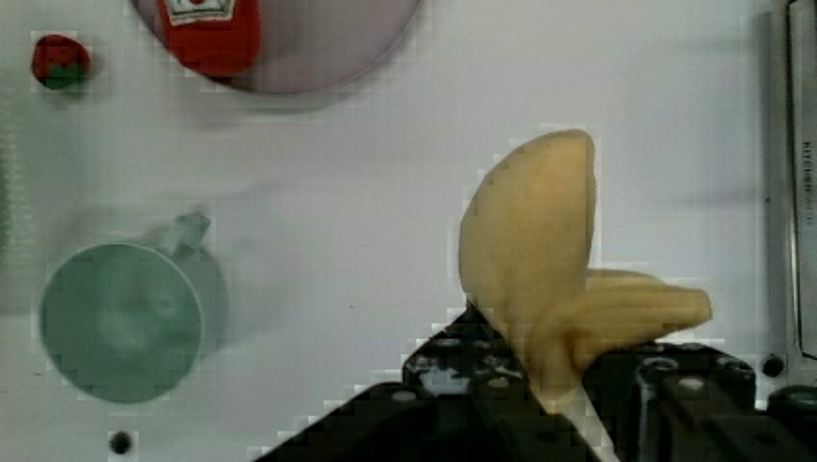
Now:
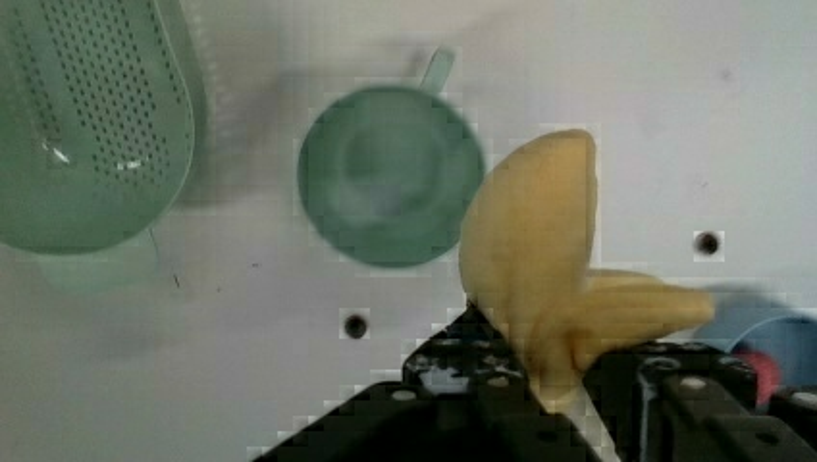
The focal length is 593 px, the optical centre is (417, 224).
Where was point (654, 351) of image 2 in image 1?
on the gripper
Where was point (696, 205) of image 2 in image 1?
out of view
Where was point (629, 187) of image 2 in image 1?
out of view
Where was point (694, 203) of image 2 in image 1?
out of view
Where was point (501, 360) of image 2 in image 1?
on the gripper
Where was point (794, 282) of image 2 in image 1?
out of view
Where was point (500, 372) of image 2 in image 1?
on the gripper
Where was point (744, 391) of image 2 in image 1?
on the gripper
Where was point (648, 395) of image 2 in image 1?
on the gripper
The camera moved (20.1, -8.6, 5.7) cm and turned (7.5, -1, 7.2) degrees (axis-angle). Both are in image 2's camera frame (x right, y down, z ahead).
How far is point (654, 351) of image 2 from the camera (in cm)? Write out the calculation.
Same point in image 1: it moves with the camera, so can't triangulate
Depth ≈ 13.4 cm
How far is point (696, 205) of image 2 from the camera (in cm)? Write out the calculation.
Same point in image 1: out of view, so can't triangulate
Depth ≈ 44.7 cm
